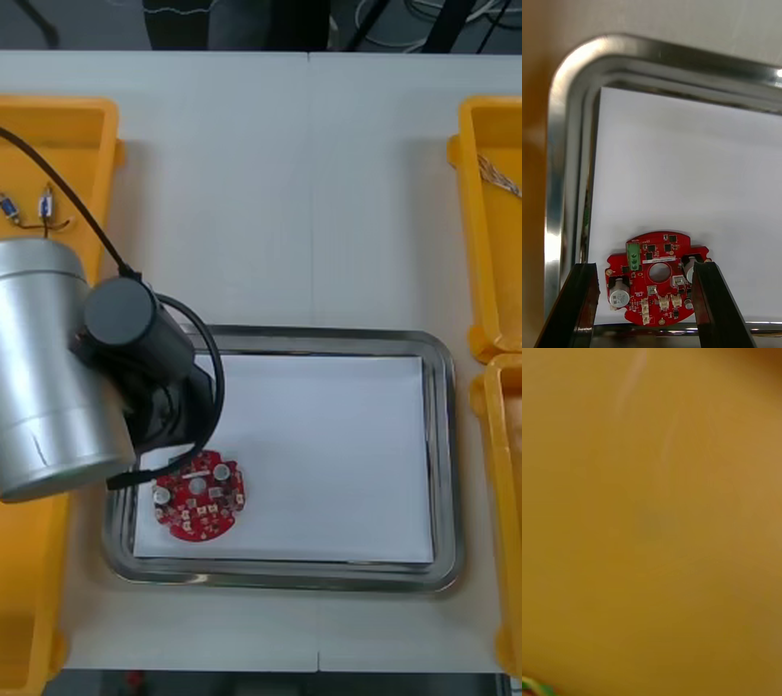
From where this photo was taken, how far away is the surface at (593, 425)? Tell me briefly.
Estimated at 90 millimetres.

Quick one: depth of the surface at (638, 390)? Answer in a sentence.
That's 90 millimetres.

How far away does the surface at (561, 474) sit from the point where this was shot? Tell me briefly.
Close to 90 millimetres.

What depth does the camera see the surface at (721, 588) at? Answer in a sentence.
Its depth is about 95 millimetres.

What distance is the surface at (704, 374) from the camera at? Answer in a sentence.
It's roughly 91 millimetres from the lens.

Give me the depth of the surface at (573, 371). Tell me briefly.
Depth: 88 millimetres.

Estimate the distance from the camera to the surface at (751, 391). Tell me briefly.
Roughly 92 millimetres from the viewpoint.

